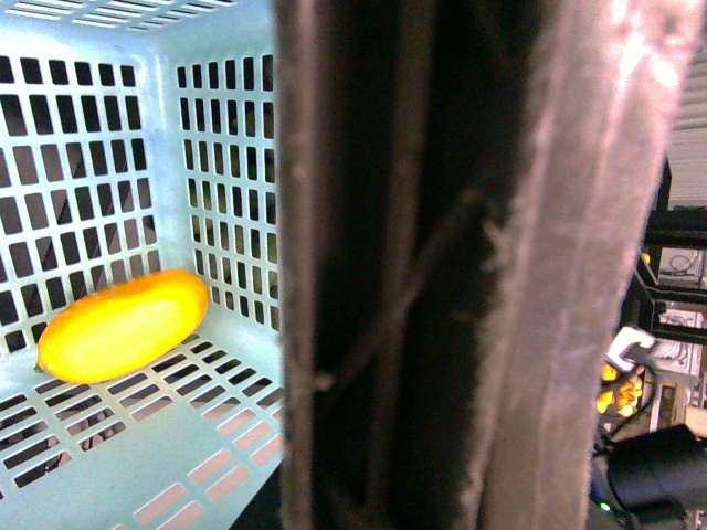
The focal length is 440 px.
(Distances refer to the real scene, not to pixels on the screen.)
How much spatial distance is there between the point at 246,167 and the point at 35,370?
19.3cm

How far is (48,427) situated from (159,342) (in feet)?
0.254

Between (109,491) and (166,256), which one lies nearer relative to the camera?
(109,491)

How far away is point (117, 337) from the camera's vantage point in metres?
0.280

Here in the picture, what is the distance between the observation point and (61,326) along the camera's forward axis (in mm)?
269

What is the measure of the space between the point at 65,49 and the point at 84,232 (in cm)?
11.1

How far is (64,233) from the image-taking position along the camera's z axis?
0.928 feet

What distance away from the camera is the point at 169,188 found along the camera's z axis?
0.323 meters

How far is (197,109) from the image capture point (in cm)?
29.0

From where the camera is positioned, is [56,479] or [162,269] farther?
[162,269]

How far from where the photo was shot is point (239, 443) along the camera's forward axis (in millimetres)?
248

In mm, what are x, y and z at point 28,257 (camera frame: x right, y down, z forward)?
(-203, -8, 273)

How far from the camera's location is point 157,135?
0.306m

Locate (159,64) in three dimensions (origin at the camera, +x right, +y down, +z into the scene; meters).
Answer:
(-0.128, -0.136, 0.288)

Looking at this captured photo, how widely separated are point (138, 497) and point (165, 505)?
1.5 centimetres

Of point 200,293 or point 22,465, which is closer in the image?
point 22,465

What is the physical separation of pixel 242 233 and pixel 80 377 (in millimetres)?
135

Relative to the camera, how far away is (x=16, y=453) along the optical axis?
24.0 centimetres

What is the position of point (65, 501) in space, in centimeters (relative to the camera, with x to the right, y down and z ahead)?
(-13.9, 11.2, 21.2)

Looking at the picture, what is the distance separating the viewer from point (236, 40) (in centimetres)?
25.2

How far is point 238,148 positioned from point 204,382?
0.515ft
